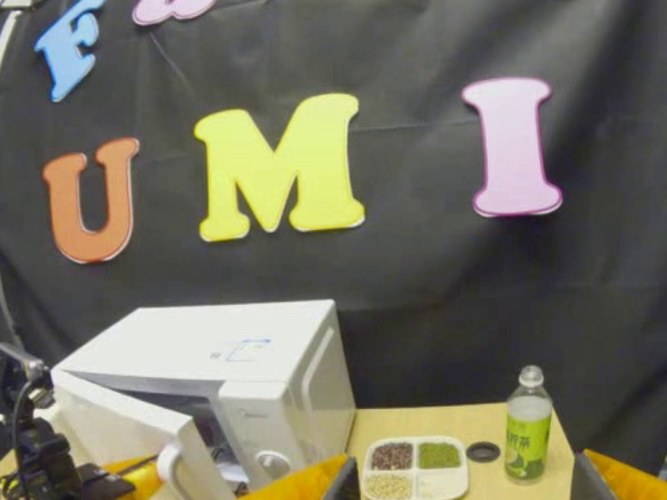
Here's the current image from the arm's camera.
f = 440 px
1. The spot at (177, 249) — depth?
~916 millimetres
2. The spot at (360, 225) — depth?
~850 millimetres
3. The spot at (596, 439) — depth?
~815 millimetres
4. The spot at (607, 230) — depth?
~712 millimetres
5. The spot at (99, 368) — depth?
~560 millimetres
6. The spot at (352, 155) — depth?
~835 millimetres
